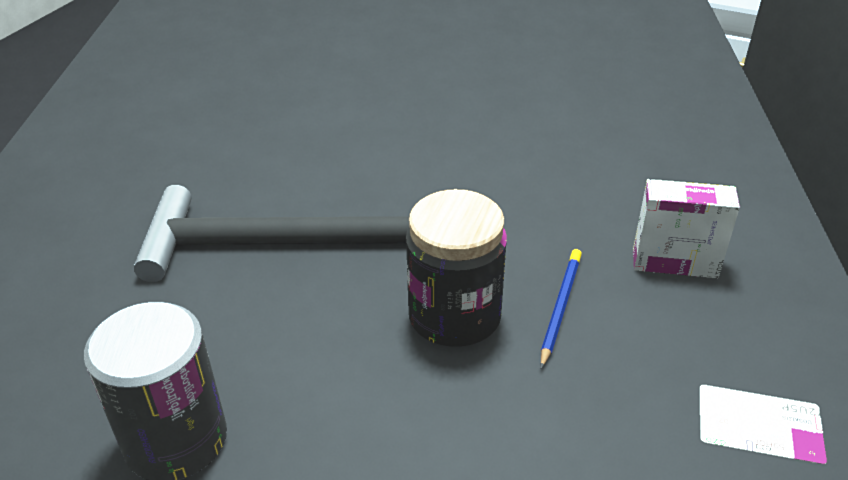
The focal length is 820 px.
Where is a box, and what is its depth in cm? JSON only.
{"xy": [684, 228], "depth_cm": 70.0}
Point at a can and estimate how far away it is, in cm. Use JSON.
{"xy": [157, 390], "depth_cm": 51.5}
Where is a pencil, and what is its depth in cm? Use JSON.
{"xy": [560, 306], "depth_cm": 69.4}
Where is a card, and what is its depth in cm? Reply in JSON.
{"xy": [761, 424], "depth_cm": 60.8}
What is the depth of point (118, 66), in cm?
104.1
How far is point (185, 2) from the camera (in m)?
1.185
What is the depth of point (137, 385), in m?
0.507
